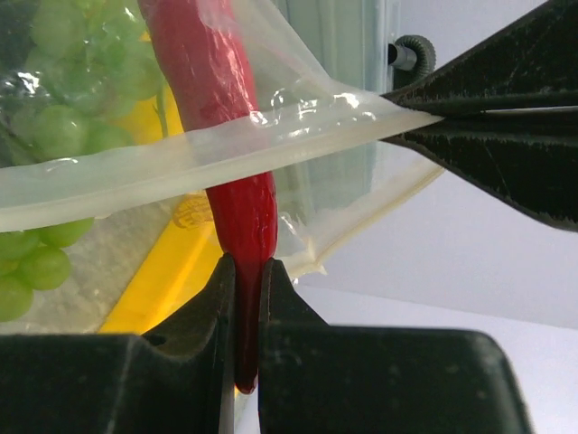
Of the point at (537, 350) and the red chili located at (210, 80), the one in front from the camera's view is the red chili located at (210, 80).
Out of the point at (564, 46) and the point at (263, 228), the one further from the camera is the point at (263, 228).
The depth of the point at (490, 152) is 99mm.
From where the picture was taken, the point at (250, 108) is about 119mm away.
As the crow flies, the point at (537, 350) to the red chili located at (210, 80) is 929mm.
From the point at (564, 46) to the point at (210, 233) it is 361mm.
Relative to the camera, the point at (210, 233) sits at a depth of 410mm.
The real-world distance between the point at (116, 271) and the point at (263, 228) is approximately 297mm.
